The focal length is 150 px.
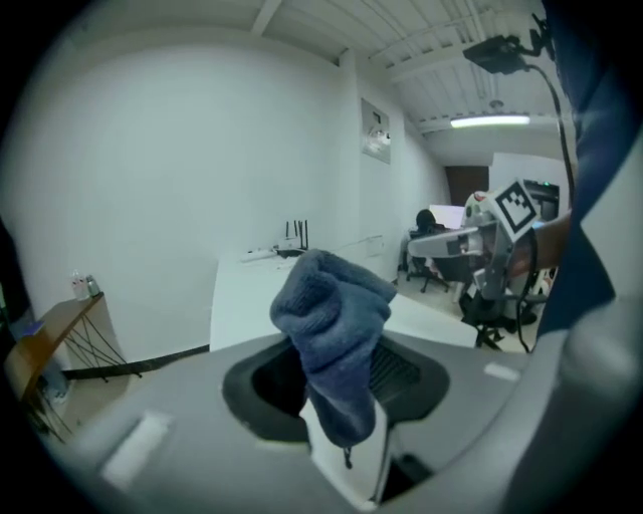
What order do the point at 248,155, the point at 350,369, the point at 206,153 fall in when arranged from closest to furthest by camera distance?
1. the point at 350,369
2. the point at 206,153
3. the point at 248,155

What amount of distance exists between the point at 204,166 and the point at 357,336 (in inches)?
47.37

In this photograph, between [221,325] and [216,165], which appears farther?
[216,165]

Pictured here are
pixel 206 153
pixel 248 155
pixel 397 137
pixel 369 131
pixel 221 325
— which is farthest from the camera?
pixel 397 137

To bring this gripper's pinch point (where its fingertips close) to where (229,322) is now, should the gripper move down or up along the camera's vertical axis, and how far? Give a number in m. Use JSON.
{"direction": "down", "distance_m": 0.143}

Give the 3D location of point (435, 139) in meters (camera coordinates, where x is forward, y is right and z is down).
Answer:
(2.288, 2.274, -2.435)

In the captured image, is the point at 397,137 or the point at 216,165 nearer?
the point at 216,165

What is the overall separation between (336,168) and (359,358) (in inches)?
58.85

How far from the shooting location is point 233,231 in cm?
94.2

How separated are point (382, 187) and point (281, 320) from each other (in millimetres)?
1607

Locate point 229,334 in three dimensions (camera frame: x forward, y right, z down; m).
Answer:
(0.332, -0.254, 0.210)

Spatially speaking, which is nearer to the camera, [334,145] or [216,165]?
[216,165]

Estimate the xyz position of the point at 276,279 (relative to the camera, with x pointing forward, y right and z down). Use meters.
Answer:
(0.649, -0.221, 0.109)

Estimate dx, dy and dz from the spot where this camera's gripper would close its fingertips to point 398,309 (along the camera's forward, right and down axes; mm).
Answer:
(321, 215, 117)

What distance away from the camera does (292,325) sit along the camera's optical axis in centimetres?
8.1

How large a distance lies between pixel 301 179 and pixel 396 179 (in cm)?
108.2

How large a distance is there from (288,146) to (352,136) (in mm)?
563

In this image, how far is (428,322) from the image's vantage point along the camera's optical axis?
1.178 ft

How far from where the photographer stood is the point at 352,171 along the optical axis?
47.88 inches

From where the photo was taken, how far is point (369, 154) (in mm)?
1196

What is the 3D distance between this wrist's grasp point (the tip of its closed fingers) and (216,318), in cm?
45.9

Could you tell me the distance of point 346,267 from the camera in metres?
0.09

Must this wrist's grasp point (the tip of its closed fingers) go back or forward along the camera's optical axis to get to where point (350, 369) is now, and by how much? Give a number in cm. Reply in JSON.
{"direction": "back", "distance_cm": 3.2}

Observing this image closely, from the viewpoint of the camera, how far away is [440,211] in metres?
2.00

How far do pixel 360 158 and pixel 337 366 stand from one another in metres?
1.42

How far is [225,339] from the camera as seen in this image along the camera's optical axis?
0.31m

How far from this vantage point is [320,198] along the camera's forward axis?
1.28 meters
